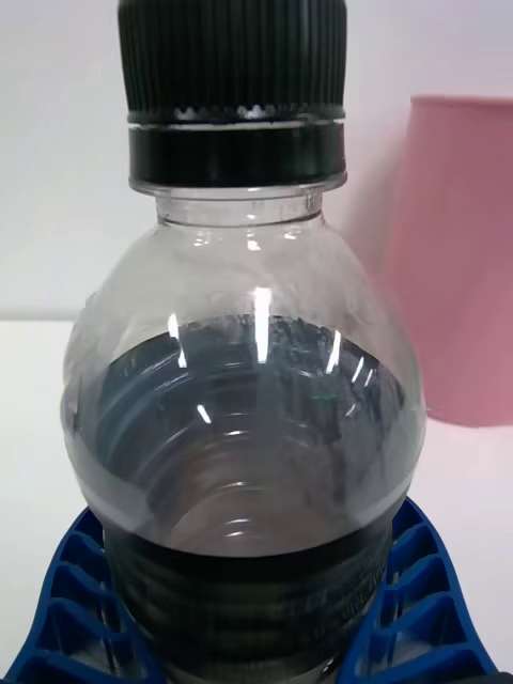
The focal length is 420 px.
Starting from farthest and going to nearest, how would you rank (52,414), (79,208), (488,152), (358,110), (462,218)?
(79,208)
(358,110)
(52,414)
(462,218)
(488,152)

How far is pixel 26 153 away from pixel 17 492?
289mm

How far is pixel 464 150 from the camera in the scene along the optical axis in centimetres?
25.0

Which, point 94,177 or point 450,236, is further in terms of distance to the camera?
point 94,177

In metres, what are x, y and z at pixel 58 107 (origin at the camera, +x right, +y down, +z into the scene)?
(-0.166, -0.200, 0.351)

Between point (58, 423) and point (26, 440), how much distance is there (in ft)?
0.080

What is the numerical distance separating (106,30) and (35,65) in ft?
0.213

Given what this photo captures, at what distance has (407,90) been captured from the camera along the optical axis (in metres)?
0.353

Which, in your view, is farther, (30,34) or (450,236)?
(30,34)

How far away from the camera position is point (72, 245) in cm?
40.9

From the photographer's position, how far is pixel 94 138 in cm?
36.3

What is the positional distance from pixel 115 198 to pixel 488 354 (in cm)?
34.1

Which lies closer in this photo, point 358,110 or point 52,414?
point 52,414

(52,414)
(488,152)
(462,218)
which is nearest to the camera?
(488,152)

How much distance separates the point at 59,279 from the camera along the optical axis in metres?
0.425

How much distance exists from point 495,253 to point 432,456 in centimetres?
14.5

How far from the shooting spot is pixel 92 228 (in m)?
0.401

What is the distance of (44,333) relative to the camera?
1.388ft

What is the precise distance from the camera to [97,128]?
35.9 cm

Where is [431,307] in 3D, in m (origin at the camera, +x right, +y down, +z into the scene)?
(0.128, -0.027, 0.303)

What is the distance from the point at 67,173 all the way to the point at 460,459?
15.84 inches

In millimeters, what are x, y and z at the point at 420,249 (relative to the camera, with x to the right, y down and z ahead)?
(117, -67, 295)

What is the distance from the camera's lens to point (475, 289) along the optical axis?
0.280 m
